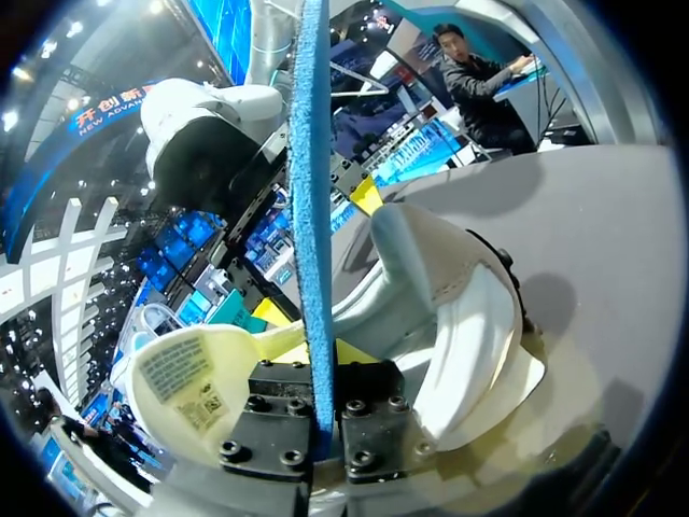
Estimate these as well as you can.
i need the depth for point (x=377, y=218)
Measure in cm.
10.3 centimeters
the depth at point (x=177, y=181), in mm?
113 millimeters
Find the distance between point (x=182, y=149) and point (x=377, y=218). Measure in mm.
119 millimeters
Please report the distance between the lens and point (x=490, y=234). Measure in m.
0.198 meters
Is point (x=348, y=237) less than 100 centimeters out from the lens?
yes
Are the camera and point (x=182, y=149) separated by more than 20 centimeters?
no
